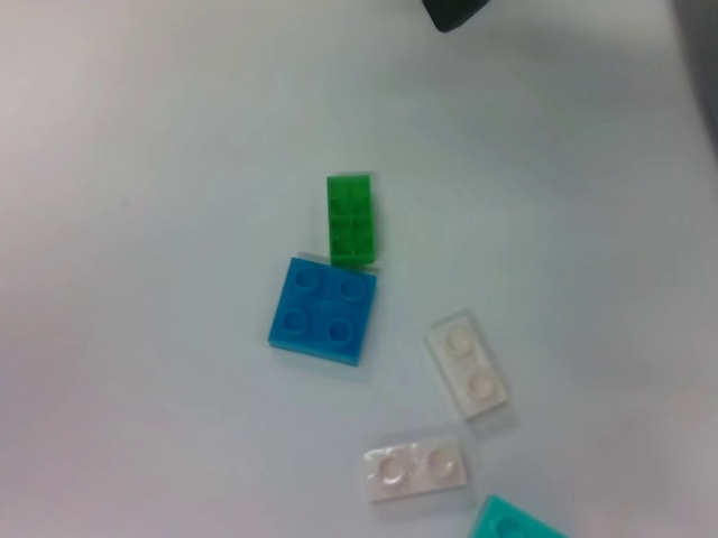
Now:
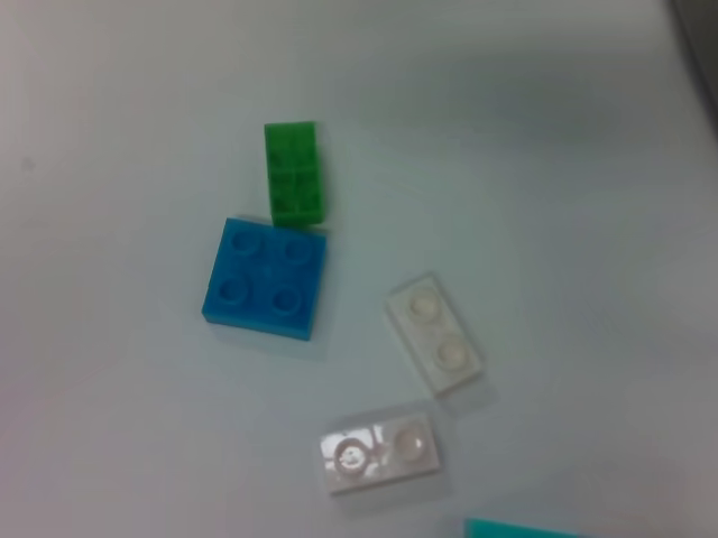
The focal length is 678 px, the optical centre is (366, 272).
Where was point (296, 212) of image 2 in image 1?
[352, 254]
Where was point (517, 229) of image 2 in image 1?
[546, 274]
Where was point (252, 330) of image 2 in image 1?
[310, 355]
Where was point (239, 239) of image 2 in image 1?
[301, 276]
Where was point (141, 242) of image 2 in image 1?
[218, 274]
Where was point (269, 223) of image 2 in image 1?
[328, 263]
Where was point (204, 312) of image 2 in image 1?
[270, 339]
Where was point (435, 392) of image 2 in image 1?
[465, 417]
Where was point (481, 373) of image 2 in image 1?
[507, 403]
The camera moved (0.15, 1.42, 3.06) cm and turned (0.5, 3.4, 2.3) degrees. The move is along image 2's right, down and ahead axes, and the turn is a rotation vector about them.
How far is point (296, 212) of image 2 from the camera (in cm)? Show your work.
Same point in image 1: (352, 254)
Lens distortion: small
Without the rotation = (352, 254) rotated by (-0.5, -3.4, -2.3) degrees = (311, 261)
Shift in y = 261 - 212 = 49 px
Pixels from centre = 261 - 272 = -11 px
Depth = (focal length × move down - pixels from centre × move ahead) / shift = (678 × 1.42 - (-11) × 3.06) / 49 = (962.76 - (-33.66)) / 49 = 996.42 / 49 = 20.3 cm
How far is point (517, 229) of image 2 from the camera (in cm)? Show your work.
Same point in image 1: (546, 274)
Lens distortion: small
Without the rotation = (546, 274) rotated by (-0.5, -3.4, -2.3) degrees = (504, 274)
Shift in y = 274 - 229 = 45 px
Pixels from centre = 274 - 272 = 2 px
Depth = (focal length × move down - pixels from centre × move ahead) / shift = (678 × 1.42 - 2 × 3.06) / 45 = (962.76 - 6.12) / 45 = 956.64 / 45 = 21.3 cm
